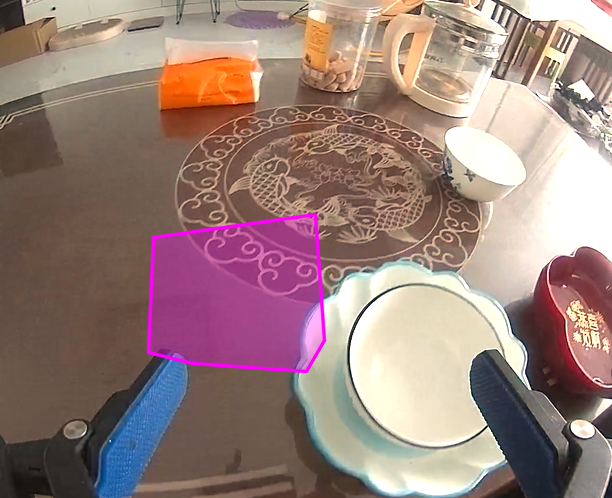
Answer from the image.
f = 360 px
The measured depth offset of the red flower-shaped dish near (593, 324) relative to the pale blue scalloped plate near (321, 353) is 6.7 cm.
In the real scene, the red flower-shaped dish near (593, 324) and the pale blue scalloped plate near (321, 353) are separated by 30.9 cm, point to point.
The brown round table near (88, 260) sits 30.3 cm from the camera.
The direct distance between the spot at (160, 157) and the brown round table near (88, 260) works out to 15.8 cm.
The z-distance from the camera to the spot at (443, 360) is 22.7 cm.
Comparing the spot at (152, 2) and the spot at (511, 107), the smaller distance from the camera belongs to the spot at (511, 107).
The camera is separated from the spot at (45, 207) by 33.6 cm.
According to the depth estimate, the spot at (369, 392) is 20.6 cm from the camera.
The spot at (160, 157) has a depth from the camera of 40.1 cm.
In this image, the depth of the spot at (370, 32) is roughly 48.3 cm.
